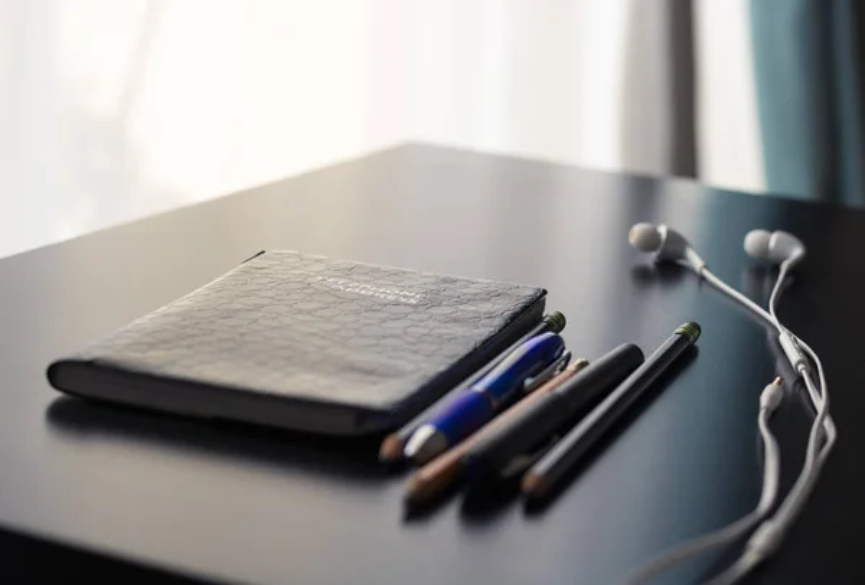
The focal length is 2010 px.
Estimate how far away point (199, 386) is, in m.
0.58
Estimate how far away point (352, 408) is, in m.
0.56
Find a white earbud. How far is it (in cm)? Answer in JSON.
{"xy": [665, 245], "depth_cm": 78.5}
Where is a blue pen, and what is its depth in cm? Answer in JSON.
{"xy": [483, 398], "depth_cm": 57.6}
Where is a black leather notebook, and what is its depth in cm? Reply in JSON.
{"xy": [307, 346], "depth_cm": 60.9}
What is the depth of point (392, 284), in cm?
67.9
